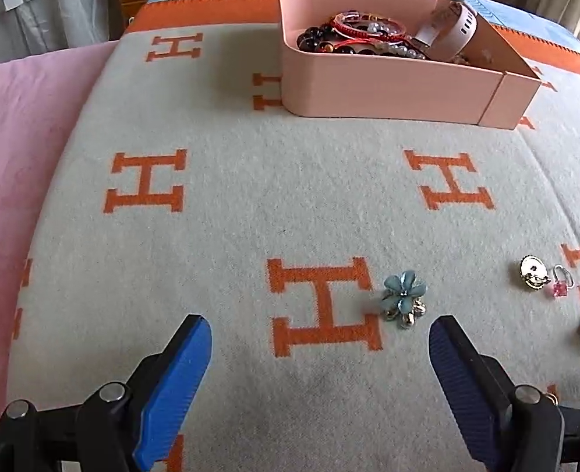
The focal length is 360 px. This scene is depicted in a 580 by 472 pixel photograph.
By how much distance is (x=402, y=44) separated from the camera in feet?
0.755

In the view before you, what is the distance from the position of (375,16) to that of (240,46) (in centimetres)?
12.0

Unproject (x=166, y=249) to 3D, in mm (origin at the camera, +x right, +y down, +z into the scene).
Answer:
(-58, 6, 163)

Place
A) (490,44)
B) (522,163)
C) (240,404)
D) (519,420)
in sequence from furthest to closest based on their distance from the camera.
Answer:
(490,44) → (522,163) → (240,404) → (519,420)

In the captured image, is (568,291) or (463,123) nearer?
(568,291)

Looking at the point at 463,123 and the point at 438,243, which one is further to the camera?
the point at 463,123

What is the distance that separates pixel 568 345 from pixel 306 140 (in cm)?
18.8

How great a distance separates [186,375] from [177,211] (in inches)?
3.90

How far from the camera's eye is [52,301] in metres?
0.145

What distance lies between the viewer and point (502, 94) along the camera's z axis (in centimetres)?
19.5

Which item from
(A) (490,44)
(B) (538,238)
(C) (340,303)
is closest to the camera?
(C) (340,303)

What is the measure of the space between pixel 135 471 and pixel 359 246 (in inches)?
5.33

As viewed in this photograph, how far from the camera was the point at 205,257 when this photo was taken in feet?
0.529

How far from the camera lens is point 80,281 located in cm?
15.1

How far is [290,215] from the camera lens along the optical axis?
0.573 ft

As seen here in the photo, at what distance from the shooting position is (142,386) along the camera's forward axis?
78mm

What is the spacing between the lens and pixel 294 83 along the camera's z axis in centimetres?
19.5

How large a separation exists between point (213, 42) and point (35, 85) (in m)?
0.399

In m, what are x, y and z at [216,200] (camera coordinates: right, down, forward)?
(-0.037, -0.018, 0.178)

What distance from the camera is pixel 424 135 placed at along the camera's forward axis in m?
0.210

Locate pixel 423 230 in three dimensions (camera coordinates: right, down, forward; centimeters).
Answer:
(6.7, -0.3, 17.3)

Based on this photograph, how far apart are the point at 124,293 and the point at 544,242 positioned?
226 mm

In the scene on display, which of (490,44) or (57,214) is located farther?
(490,44)
